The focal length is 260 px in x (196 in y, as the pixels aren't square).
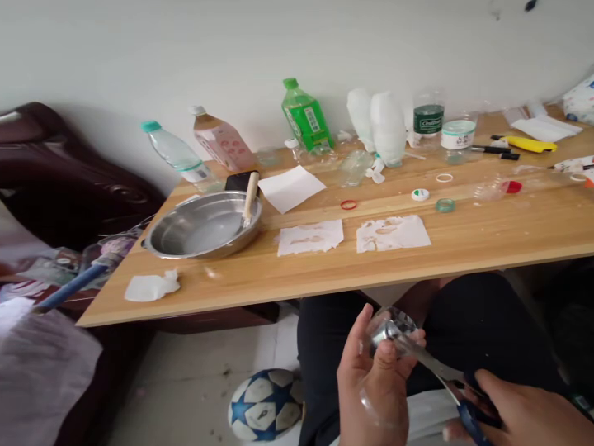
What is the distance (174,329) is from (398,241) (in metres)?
1.110

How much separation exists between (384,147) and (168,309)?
522 mm

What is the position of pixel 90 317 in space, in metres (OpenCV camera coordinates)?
(-0.299, 0.188, 0.476)

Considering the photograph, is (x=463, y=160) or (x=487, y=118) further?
(x=487, y=118)

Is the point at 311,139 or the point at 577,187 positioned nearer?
the point at 577,187

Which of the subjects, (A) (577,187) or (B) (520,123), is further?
(B) (520,123)

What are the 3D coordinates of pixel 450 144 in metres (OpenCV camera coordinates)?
(0.293, -0.203, 0.454)

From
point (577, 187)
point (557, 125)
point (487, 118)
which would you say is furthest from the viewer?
point (487, 118)

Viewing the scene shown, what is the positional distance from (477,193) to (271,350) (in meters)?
1.031

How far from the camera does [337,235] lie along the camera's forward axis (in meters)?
0.446

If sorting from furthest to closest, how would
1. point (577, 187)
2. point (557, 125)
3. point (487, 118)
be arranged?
point (487, 118)
point (557, 125)
point (577, 187)

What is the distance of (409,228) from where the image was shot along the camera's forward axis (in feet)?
1.325

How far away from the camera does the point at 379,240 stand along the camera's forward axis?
406 millimetres

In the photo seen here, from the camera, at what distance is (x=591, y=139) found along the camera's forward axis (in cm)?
42.2

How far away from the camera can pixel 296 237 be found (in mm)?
478

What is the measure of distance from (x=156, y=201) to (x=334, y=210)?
68.3 centimetres

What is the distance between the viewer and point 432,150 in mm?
555

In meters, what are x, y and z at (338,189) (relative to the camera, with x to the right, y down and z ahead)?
(0.087, -0.093, 0.540)

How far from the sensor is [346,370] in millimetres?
257

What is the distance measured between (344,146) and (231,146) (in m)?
0.271

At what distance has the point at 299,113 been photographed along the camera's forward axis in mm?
589

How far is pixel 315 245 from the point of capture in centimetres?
44.6

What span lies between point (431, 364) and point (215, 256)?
36.7cm
